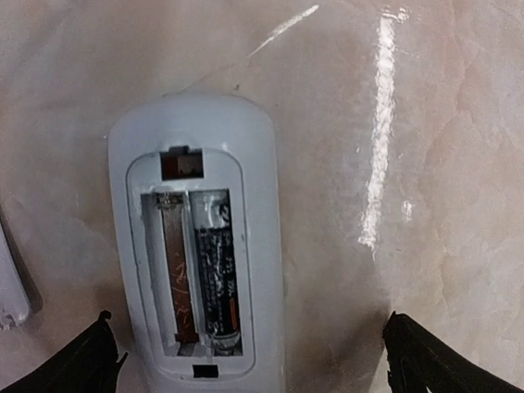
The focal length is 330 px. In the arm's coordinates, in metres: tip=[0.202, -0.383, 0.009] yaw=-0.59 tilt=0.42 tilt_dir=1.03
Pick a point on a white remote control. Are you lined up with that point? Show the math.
White remote control: pixel (259, 260)
Spot straight below the gripper: (250, 339)
Gap right in the image ≈ 0.004 m
Gap up in the image ≈ 0.030 m
Image right, in the arm's axes = (cos(yaw), sin(yaw)) = (cos(-0.59), sin(-0.59)) = (0.831, -0.556)
Image up, in the arm's axes = (-sin(yaw), cos(yaw)) = (0.556, 0.831)
Move = gap right × image right + gap up × image up = 0.004 × (0.831, -0.556) + 0.030 × (0.556, 0.831) = (0.020, 0.023) m
New position = tip + move = (0.202, -0.383) + (0.020, 0.023) = (0.222, -0.360) m
Distance to move = √(0.020² + 0.023²) = 0.030 m
Lined up (within 0.02 m)? 0.030 ≥ 0.02, so no
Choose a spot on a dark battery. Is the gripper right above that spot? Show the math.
Dark battery: pixel (216, 274)
Spot straight below the gripper: (250, 339)
Gap right in the image ≈ -0.007 m
Gap up in the image ≈ 0.027 m
Image right, in the arm's axes = (cos(yaw), sin(yaw)) = (cos(-0.59), sin(-0.59)) = (0.831, -0.556)
Image up, in the arm's axes = (-sin(yaw), cos(yaw)) = (0.556, 0.831)
Move = gap right × image right + gap up × image up = -0.007 × (0.831, -0.556) + 0.027 × (0.556, 0.831) = (0.009, 0.026) m
New position = tip + move = (0.202, -0.383) + (0.009, 0.026) = (0.211, -0.357) m
Distance to move = √(0.009² + 0.026²) = 0.028 m
Lined up (within 0.02 m)? 0.028 ≥ 0.02, so no
